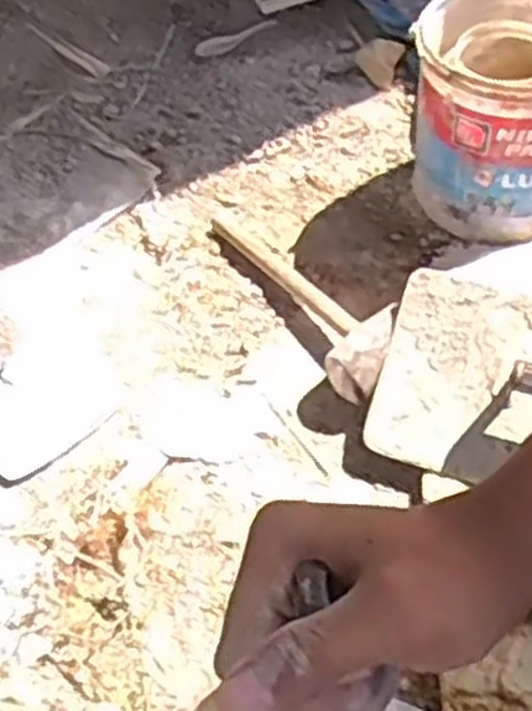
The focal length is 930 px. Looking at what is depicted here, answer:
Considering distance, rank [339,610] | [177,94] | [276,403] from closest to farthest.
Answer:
[339,610]
[276,403]
[177,94]

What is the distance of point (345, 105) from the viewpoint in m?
1.059

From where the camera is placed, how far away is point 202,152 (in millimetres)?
1041

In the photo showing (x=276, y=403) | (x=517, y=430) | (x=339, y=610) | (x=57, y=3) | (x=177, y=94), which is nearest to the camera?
(x=339, y=610)

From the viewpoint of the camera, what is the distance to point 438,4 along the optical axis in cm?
86.0

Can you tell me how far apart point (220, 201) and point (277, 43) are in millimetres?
254

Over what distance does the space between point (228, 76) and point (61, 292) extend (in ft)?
1.160

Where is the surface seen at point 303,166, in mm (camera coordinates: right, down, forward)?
(42, -208, 1008)

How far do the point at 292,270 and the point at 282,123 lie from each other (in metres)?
0.235

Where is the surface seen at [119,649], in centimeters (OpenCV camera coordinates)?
(-11.2, 22.5, 73.0)

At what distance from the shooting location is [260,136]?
3.423 ft

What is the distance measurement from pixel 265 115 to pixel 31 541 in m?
0.544

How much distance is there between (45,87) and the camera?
1154 millimetres

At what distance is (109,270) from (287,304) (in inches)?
7.79

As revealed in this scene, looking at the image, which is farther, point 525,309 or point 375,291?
point 375,291

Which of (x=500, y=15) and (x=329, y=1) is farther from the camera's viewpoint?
(x=329, y=1)

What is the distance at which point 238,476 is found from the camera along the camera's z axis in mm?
803

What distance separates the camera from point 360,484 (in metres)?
0.787

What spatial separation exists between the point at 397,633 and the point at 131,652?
0.491 meters

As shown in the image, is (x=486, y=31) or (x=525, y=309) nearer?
(x=525, y=309)

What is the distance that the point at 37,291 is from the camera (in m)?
0.960

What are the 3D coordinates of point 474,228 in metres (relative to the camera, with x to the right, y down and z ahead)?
(0.206, -0.125, 0.898)

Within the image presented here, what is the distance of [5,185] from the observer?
107.2 centimetres
